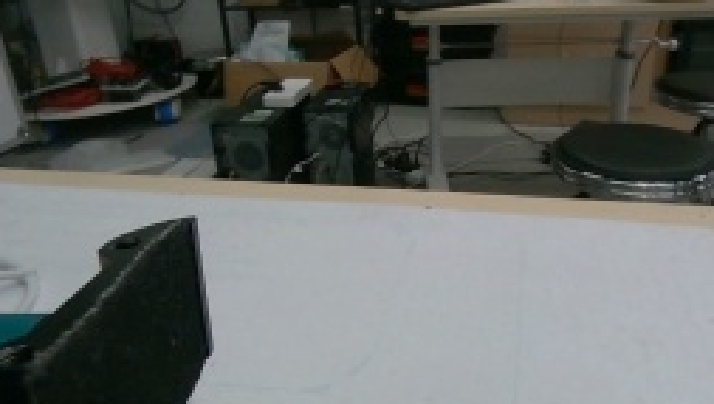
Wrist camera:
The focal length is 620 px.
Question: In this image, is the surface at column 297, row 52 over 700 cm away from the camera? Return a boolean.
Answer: false

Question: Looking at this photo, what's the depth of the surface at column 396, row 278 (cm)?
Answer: 37 cm

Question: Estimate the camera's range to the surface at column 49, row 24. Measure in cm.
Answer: 295 cm

